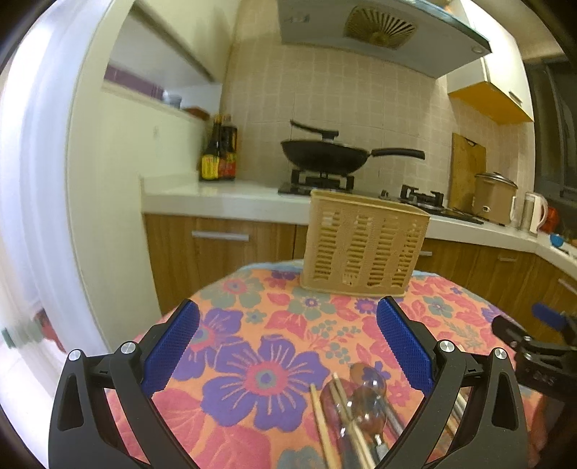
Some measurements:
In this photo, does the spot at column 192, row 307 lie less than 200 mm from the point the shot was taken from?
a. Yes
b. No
a. Yes
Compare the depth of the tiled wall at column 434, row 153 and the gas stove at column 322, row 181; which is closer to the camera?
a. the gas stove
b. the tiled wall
a. the gas stove
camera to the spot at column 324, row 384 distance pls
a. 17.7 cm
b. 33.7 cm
a. 17.7 cm
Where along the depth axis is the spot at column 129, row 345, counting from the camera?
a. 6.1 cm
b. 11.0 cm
a. 6.1 cm
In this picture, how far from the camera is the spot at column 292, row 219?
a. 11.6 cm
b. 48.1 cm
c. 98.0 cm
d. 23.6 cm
b. 48.1 cm
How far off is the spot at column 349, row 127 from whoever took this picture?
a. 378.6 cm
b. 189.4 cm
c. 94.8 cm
c. 94.8 cm
